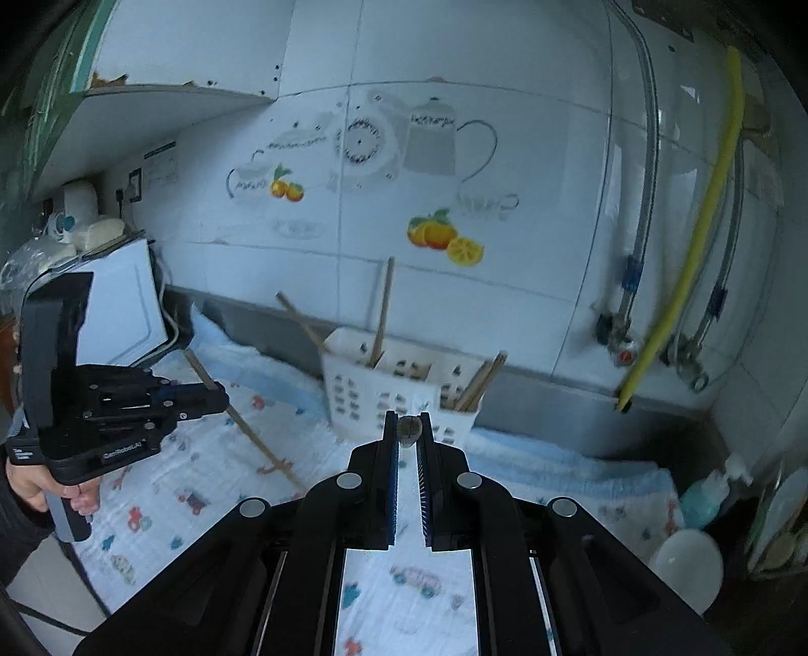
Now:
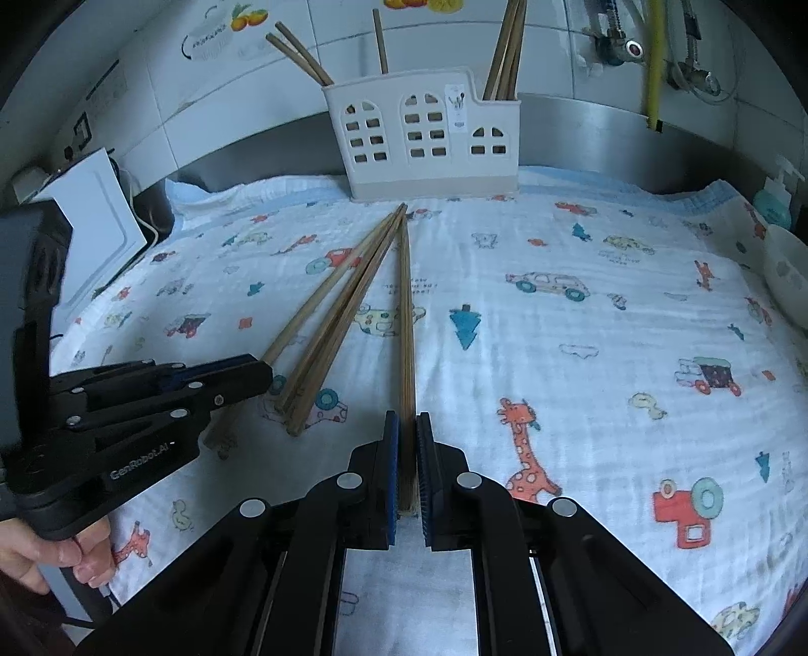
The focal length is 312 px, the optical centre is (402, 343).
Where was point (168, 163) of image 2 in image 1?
[199, 280]
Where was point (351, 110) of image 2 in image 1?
[339, 378]
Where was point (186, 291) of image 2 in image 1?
[193, 459]
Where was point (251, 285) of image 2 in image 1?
[240, 493]
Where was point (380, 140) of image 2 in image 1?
[356, 407]
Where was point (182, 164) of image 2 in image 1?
[210, 291]
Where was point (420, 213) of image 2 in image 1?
hidden
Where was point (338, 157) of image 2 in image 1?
hidden
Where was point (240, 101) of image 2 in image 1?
[265, 270]
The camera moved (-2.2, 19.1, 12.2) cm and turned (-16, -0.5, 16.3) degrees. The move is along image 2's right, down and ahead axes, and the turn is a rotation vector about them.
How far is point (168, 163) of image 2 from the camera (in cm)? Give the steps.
Match in image 1: (199, 280)
Lens distortion: too large to triangulate
Depth: about 39.0 cm
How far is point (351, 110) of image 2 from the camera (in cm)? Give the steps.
Match in image 1: (339, 378)
Lens distortion: too large to triangulate
Depth: about 24.1 cm
